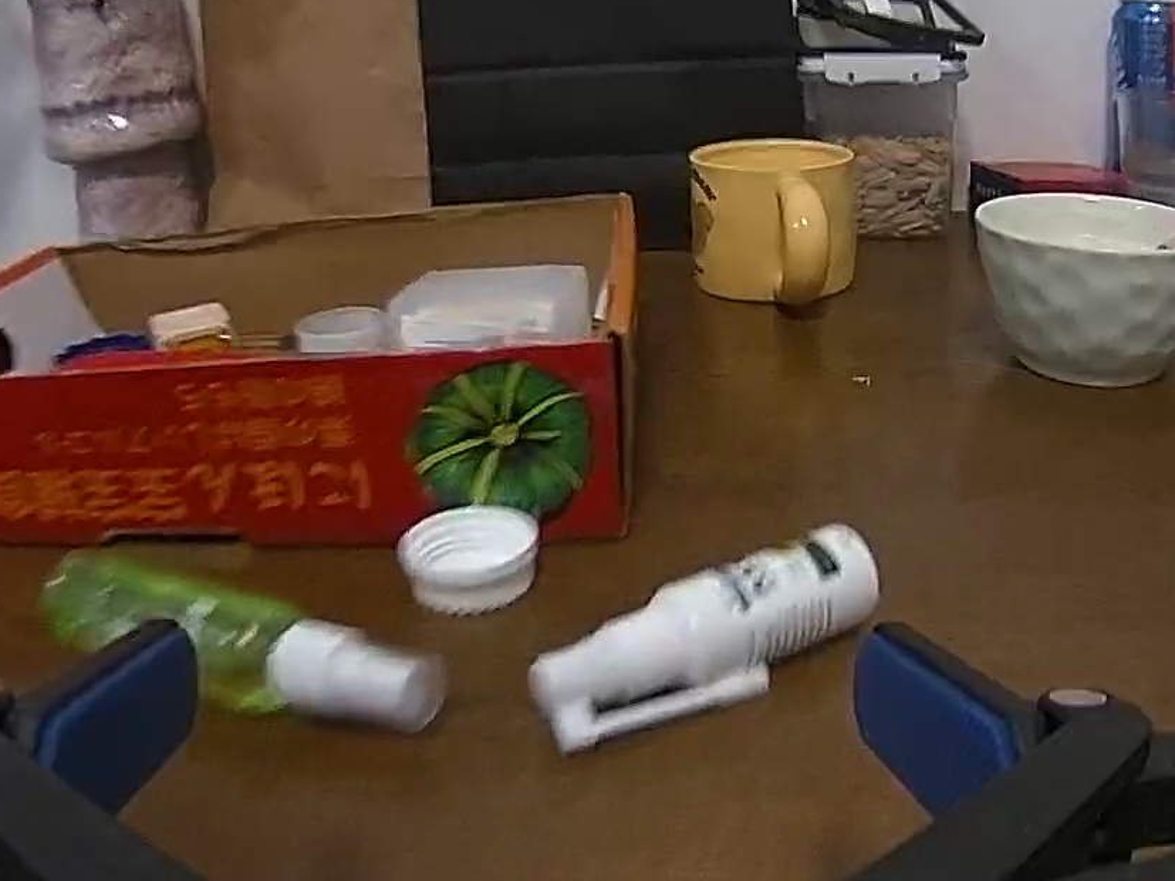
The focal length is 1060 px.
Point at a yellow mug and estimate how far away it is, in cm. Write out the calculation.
Pixel: (776, 208)
Edges: (692, 222), (854, 222)
Apparent span = 854 - 692 = 162 px
Actual span ~ 8.9 cm
Distance = focal length * actual span / apparent span = 1060 * 8.9 / 162 = 58.2 cm
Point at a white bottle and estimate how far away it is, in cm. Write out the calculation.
Pixel: (705, 644)
Edges: (685, 578), (730, 702)
Apparent span = sqrt((730 - 685)**2 + (702 - 578)**2) = 132 px
Actual span ~ 3.4 cm
Distance = focal length * actual span / apparent span = 1060 * 3.4 / 132 = 27.3 cm
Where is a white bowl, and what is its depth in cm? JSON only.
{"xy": [1091, 303], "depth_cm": 39.2}
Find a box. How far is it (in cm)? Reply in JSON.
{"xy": [199, 445], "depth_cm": 34.0}
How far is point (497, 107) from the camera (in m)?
0.69
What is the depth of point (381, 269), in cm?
54.5
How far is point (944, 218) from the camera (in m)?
0.66
